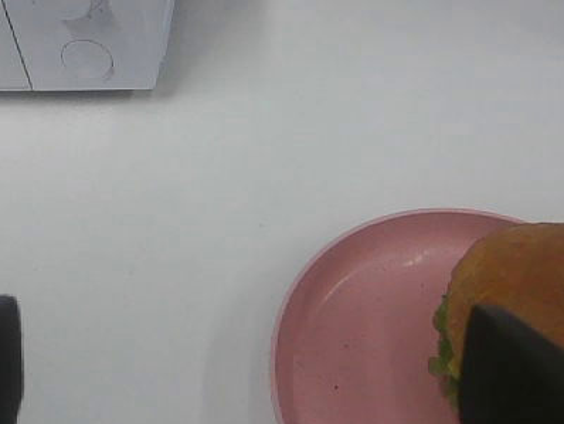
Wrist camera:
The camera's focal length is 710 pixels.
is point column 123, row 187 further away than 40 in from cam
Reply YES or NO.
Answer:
NO
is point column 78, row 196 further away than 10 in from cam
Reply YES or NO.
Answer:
YES
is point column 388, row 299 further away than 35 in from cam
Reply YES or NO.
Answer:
NO
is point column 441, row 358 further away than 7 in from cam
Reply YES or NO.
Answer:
YES
